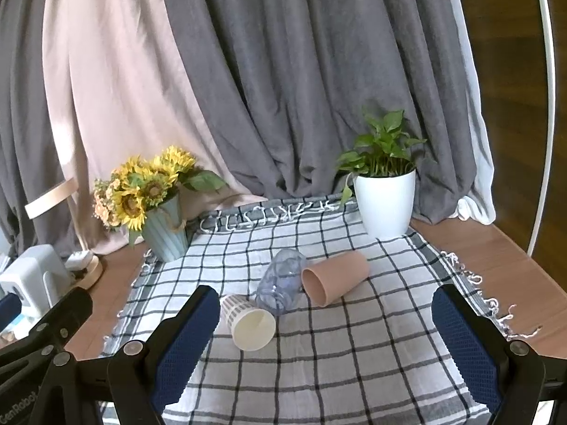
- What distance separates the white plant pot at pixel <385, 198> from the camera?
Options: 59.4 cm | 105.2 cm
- 59.4 cm
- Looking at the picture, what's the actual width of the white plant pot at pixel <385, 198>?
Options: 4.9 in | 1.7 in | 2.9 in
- 4.9 in
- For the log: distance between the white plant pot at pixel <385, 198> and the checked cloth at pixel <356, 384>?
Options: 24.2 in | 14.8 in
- 14.8 in
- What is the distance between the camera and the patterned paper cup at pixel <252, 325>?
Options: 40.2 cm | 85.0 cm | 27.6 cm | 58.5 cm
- 40.2 cm
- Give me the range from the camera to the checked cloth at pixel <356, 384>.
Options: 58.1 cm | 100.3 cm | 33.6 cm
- 33.6 cm
